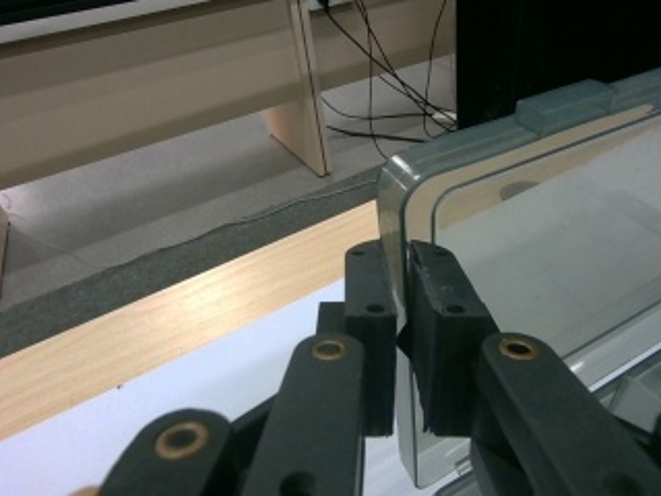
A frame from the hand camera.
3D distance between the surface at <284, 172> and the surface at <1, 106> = 0.94 metres
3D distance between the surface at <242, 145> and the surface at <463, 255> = 2.10 metres
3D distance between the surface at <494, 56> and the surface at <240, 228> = 0.97 metres
